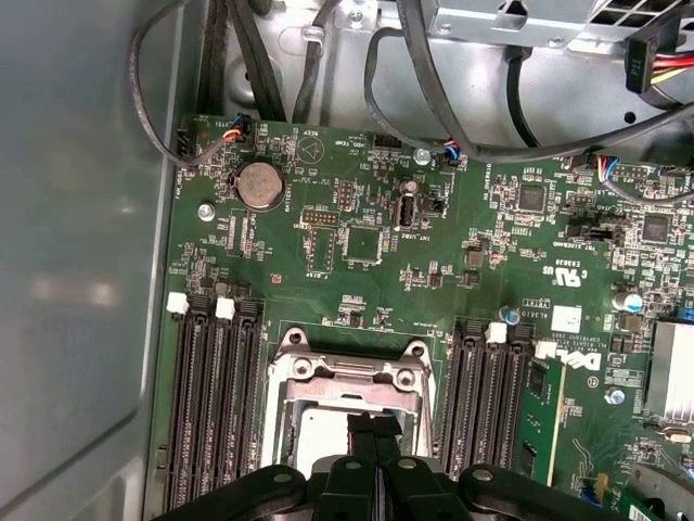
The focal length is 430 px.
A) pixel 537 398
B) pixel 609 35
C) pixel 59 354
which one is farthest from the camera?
pixel 609 35

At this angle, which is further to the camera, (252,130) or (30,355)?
(252,130)

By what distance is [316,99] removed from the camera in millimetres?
208

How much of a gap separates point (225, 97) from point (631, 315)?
8.54 inches

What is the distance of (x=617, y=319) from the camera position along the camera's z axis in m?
0.195

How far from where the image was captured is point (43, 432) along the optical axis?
0.422ft

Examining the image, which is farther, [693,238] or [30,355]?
[693,238]

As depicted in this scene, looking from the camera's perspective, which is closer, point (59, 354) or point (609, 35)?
point (59, 354)

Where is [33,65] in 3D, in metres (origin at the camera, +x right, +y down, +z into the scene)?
(-0.081, -0.051, 0.109)

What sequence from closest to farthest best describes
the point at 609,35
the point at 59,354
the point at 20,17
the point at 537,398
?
the point at 20,17
the point at 59,354
the point at 537,398
the point at 609,35

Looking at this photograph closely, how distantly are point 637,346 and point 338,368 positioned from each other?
13.7 centimetres

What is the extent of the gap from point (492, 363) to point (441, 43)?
0.153 m

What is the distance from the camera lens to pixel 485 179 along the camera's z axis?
0.637 ft

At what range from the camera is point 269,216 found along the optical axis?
19.5cm

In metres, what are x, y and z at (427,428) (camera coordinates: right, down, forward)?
(0.036, 0.073, 0.193)

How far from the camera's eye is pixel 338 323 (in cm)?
19.6

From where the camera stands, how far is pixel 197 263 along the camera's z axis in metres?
0.196

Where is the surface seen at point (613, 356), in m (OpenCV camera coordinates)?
(0.123, 0.042, 0.196)

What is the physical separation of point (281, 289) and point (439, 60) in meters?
0.134

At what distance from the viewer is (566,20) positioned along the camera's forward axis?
0.111 meters

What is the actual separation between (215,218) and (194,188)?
17mm

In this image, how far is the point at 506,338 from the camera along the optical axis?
18.6 centimetres

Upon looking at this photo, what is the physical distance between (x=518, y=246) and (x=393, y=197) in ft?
0.202
